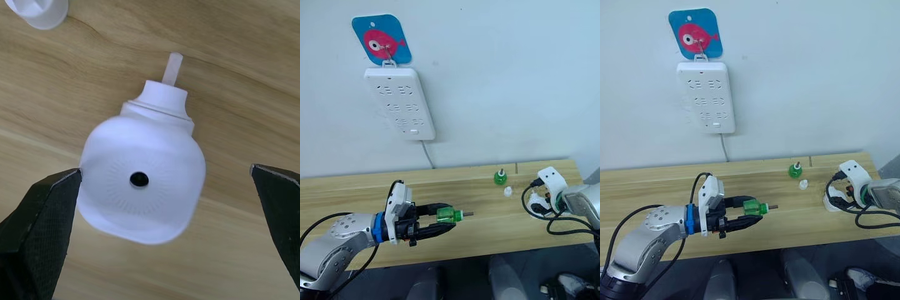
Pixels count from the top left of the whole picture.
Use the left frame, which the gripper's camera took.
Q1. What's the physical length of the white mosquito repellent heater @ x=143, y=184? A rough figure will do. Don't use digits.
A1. Nine centimetres

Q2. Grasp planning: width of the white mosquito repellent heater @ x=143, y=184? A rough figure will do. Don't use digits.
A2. Five centimetres

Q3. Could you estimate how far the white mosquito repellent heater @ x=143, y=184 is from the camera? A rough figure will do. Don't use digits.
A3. Ten centimetres

